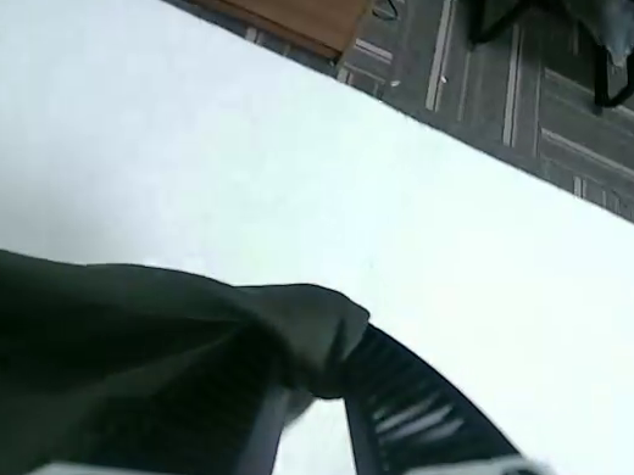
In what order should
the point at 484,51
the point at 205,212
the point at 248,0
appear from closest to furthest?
1. the point at 205,212
2. the point at 248,0
3. the point at 484,51

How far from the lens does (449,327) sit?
35.2 centimetres

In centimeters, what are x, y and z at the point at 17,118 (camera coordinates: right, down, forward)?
(-17.0, -6.8, 32.2)

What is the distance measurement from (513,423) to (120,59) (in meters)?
0.336

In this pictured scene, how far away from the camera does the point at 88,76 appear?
0.344 m

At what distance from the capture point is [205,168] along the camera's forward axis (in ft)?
1.126

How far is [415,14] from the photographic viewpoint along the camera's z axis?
1.405 meters

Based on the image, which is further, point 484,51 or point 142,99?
point 484,51

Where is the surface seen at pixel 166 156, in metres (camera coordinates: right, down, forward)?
(-0.091, -0.049, 0.339)

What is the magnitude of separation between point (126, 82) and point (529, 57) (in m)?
1.381

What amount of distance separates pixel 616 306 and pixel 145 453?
39.9cm

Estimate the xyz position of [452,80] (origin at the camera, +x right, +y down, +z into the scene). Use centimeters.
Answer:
(33.7, -38.8, 136.2)

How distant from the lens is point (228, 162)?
349 mm

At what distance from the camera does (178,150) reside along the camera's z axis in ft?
1.124

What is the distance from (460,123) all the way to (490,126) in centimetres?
8.6

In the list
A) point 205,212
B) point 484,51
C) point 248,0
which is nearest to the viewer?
point 205,212

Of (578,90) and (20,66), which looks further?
(578,90)

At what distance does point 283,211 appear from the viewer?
34.8 centimetres

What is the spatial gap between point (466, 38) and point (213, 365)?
148.7 centimetres

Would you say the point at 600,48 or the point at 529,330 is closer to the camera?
the point at 529,330

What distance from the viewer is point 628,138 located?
4.877ft

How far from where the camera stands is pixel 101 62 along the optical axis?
0.350m

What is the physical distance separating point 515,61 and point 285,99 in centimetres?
126.7
